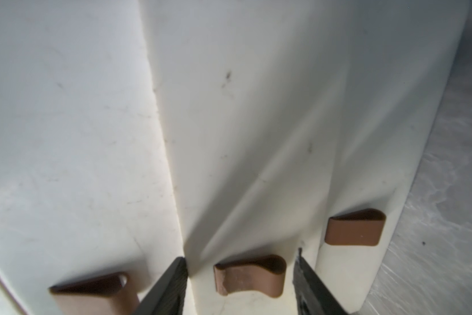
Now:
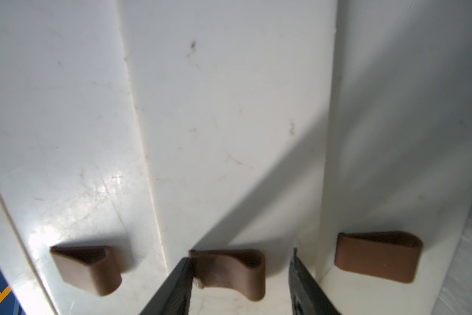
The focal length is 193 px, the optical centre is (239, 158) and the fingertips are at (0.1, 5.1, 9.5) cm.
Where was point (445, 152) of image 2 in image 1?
[404, 150]
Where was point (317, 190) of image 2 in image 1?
[325, 194]
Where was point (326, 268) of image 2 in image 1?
[319, 246]
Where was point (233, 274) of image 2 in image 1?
[255, 279]
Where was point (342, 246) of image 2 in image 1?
[331, 227]
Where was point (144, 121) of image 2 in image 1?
[174, 153]
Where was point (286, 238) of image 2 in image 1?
[295, 236]
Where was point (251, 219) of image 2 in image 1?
[272, 226]
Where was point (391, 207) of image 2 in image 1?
[365, 192]
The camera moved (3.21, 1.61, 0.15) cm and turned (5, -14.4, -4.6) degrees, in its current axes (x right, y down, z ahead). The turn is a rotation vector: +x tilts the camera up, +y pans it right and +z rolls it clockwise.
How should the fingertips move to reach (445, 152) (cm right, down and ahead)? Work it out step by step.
In image 1: (404, 150)
Lens distortion: small
Corrected for the turn = (404, 150) rotated by (-5, 14.4, 4.6) degrees = (514, 187)
Parallax in x = 514 − 445 = 69 px
Pixels from centre = 514 − 239 = 275 px
Depth = (focal length × move right − pixels from centre × move ahead) ÷ parallax = (193 × 3.21 − 275 × 0.15) ÷ 69 = (619.53 − 41.25) ÷ 69 = 578.28 ÷ 69 = 8.4 cm
Right of the camera = (x − centre x) × depth ÷ focal length = (445 − 239) × 8.4 ÷ 193 = 9.0 cm
Down from the camera = (y − centre y) × depth ÷ focal length = (152 − 158) × 8.4 ÷ 193 = -0.3 cm
From the fingertips = (right, down, depth) − fingertips = (9.0, -0.3, 8.4) − (0.1, 5.1, 9.5) = (8.9, -5.4, -1.1) cm
If I closed now, would that point be between the fingertips? no
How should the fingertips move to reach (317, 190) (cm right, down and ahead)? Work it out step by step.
In image 1: (325, 194)
Lens distortion: small
Corrected for the turn = (325, 194) rotated by (-5, 14.4, 4.6) degrees = (390, 230)
Parallax in x = 390 − 317 = 73 px
Pixels from centre = 390 − 239 = 151 px
Depth = (focal length × move right − pixels from centre × move ahead) ÷ parallax = (193 × 3.21 − 151 × 0.15) ÷ 73 = (619.53 − 22.65) ÷ 73 = 596.88 ÷ 73 = 8.2 cm
Right of the camera = (x − centre x) × depth ÷ focal length = (317 − 239) × 8.2 ÷ 193 = 3.3 cm
Down from the camera = (y − centre y) × depth ÷ focal length = (190 − 158) × 8.2 ÷ 193 = 1.4 cm
From the fingertips = (right, down, depth) − fingertips = (3.3, 1.4, 8.2) − (0.1, 5.1, 9.5) = (3.2, -3.7, -1.3) cm
If I closed now, would that point be between the fingertips? no
